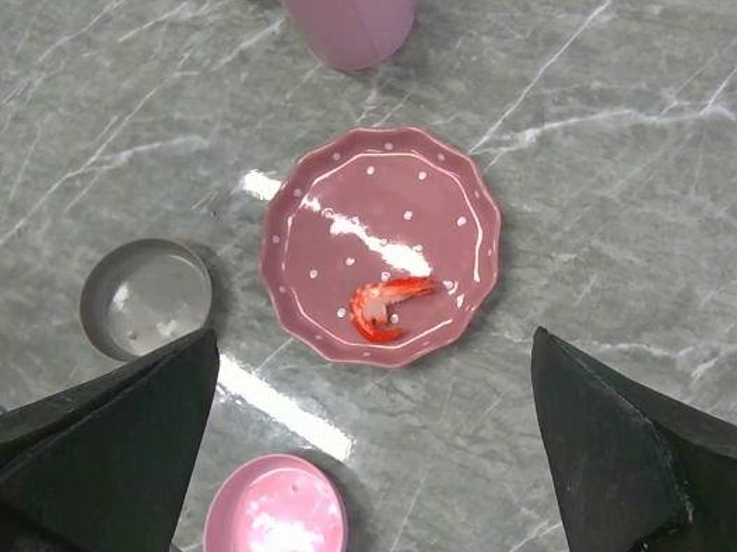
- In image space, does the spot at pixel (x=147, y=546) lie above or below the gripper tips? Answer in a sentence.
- The spot at pixel (x=147, y=546) appears below the gripper tips in the 2D image.
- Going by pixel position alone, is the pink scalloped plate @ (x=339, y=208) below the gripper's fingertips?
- No.
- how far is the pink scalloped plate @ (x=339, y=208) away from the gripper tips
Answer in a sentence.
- Distance from the claw tips to the pink scalloped plate is estimated at 12.7 inches.
